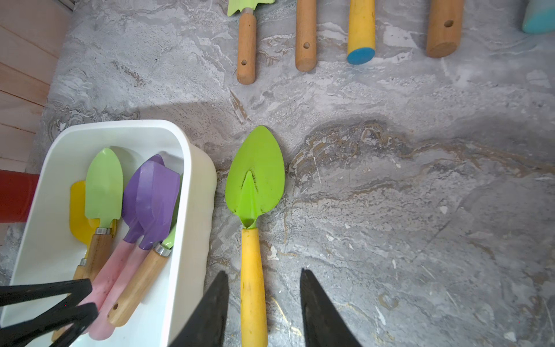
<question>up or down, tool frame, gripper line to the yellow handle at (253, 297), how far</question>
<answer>Moving 8.7 centimeters down aligns it.</answer>
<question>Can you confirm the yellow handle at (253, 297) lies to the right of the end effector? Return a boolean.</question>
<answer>false</answer>
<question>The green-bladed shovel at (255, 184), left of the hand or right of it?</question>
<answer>Left, no doubt.</answer>
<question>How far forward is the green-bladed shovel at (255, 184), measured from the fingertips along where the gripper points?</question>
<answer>10.9 centimeters.</answer>
